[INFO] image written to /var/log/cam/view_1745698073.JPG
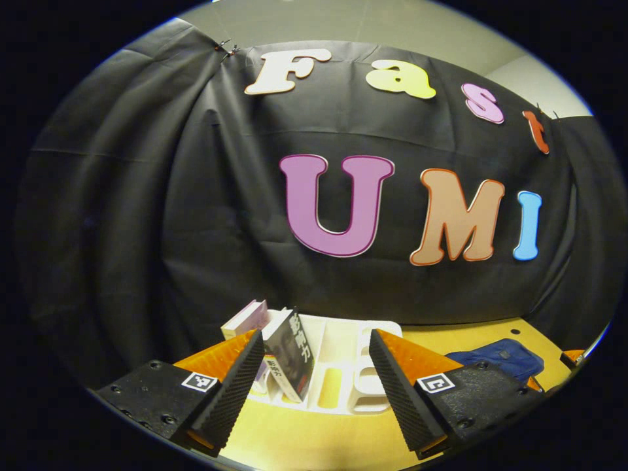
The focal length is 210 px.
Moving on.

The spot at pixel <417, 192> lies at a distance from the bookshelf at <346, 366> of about 57.4 centimeters.
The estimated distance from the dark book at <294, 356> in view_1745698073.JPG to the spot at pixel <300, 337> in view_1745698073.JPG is 6.8 centimeters.
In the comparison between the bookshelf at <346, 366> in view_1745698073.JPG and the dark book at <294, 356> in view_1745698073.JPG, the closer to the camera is the dark book.
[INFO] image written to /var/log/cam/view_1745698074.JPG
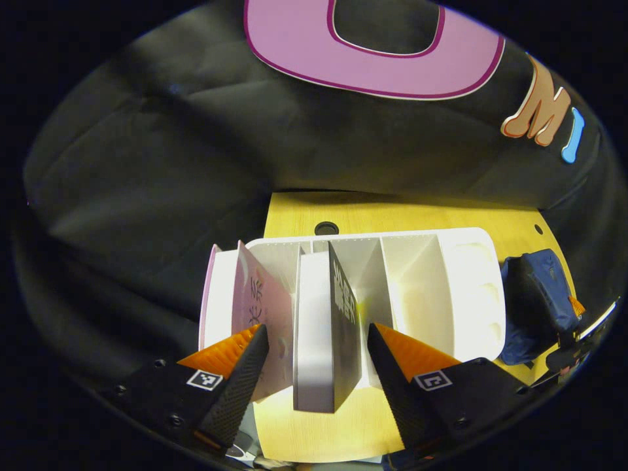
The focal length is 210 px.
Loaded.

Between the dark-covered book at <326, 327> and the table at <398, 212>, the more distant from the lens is the table.
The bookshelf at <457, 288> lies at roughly 21.3 centimeters from the camera.
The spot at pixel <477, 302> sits 20.9 centimeters from the camera.
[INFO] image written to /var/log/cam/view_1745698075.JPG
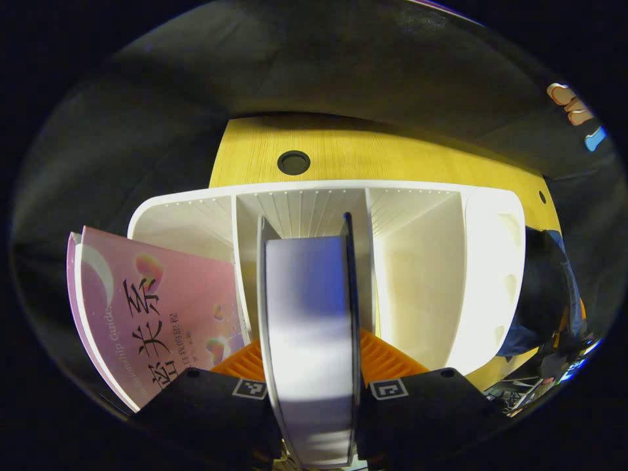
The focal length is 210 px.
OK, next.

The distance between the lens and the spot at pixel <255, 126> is 33.2 centimeters.
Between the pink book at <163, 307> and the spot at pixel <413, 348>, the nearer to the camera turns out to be the pink book at <163, 307>.
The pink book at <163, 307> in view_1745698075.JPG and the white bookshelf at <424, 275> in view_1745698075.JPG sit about 23.2 centimeters from each other.
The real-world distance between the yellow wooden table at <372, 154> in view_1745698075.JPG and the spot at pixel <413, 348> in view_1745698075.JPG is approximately 36.8 centimeters.
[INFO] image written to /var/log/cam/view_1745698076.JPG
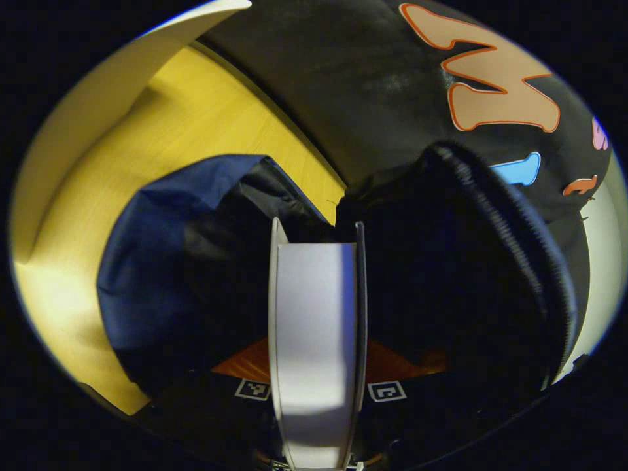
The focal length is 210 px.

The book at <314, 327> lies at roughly 6.6 centimeters from the camera.
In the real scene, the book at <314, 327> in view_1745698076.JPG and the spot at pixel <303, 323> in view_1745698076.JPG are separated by 0.4 centimeters, point to point.
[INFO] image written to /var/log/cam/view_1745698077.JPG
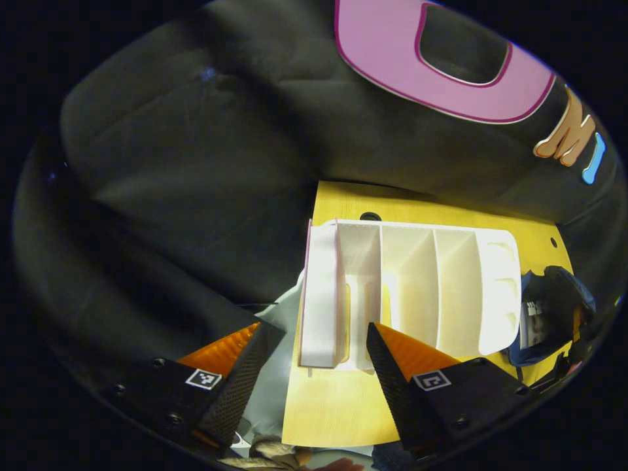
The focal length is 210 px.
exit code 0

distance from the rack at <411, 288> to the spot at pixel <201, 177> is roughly 41.4 centimeters
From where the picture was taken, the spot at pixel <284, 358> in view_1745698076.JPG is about 6.2 centimeters away.
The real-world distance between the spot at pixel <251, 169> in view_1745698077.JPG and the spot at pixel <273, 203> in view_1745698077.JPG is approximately 12.8 centimeters.
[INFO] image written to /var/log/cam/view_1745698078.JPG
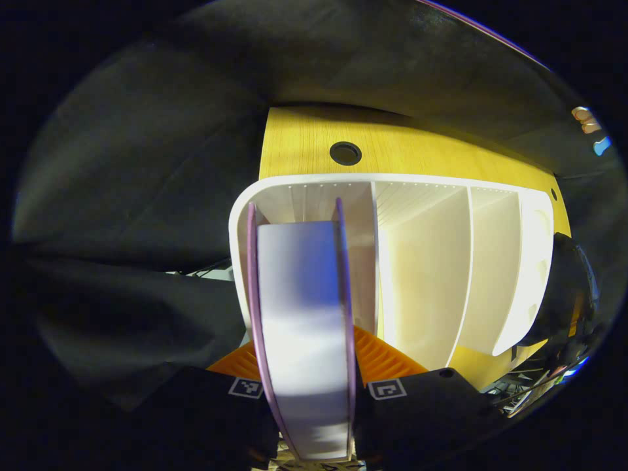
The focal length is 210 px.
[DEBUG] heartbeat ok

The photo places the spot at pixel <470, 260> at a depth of 12.6 centimeters.
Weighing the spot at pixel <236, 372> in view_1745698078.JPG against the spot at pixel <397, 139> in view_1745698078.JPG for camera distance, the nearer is the spot at pixel <236, 372> in view_1745698078.JPG.
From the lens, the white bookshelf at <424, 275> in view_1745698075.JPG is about 19.9 centimeters away.
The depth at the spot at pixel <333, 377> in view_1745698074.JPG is 11.0 centimeters.
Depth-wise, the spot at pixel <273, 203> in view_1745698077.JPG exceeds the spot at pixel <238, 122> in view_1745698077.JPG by 20.8 centimeters.
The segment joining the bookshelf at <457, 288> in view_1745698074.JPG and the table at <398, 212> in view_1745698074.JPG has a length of 32.0 centimeters.
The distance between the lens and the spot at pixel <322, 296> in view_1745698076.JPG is 7.0 centimeters.
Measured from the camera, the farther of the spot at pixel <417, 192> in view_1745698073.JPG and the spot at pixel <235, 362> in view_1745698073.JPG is the spot at pixel <417, 192> in view_1745698073.JPG.
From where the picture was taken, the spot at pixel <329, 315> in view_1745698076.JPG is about 6.7 centimeters away.
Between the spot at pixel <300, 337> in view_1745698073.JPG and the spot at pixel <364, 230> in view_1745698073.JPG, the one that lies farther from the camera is the spot at pixel <364, 230> in view_1745698073.JPG.
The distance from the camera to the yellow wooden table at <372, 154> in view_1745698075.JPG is 35.5 centimeters.
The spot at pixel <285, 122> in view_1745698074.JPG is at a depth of 25.4 centimeters.
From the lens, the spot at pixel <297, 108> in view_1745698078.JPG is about 34.1 centimeters away.
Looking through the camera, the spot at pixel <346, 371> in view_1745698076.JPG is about 5.9 centimeters away.
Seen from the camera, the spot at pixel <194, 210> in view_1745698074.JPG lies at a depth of 34.1 centimeters.
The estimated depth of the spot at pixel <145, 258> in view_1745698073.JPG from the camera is 40.0 centimeters.
